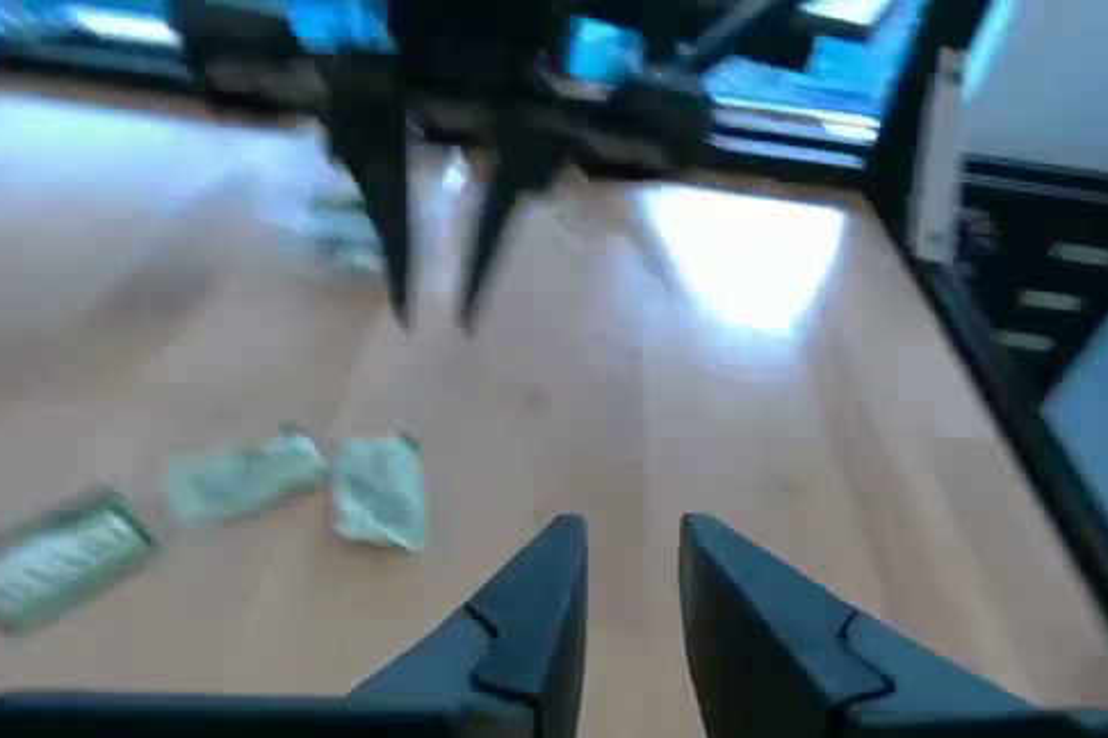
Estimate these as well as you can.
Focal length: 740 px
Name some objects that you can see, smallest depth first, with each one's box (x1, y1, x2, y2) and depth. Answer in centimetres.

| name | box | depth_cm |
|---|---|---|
| green rectangular packet | [164, 424, 328, 526] | 29.8 |
| green rectangular packet | [333, 435, 429, 554] | 30.4 |

